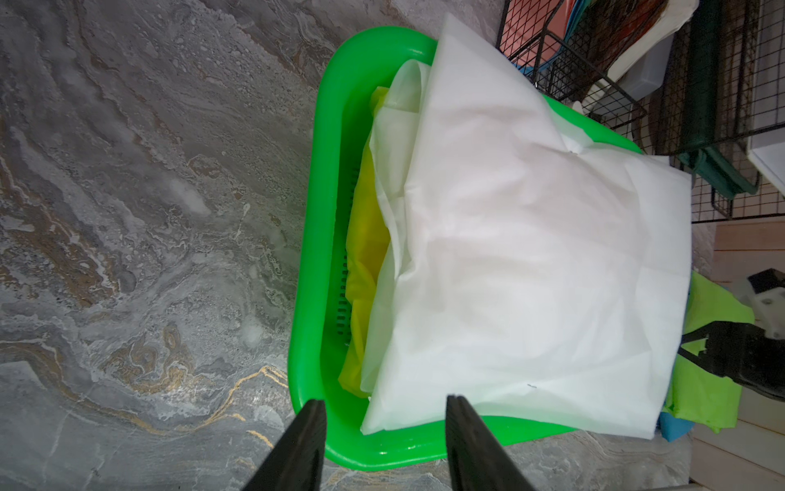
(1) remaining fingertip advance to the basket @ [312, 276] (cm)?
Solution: Along the tool axis, the basket @ [312, 276] sits beyond the tool tip by 6.7 centimeters.
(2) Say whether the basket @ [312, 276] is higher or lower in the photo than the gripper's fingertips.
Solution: In the photo, the basket @ [312, 276] appears higher than the gripper's fingertips.
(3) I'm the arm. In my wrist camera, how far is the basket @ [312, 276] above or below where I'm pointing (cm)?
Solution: The up/down offset of the basket @ [312, 276] from the tool axis, in the gripper's frame, is 0.6 centimeters up.
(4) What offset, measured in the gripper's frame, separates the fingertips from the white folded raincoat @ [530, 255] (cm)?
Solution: For the tool tip to get to the white folded raincoat @ [530, 255], move it 8.7 centimeters to the right, 0.9 centimeters up and 8.4 centimeters forward.
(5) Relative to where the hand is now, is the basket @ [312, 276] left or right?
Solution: Relative to my fingers, the basket @ [312, 276] is on my left.
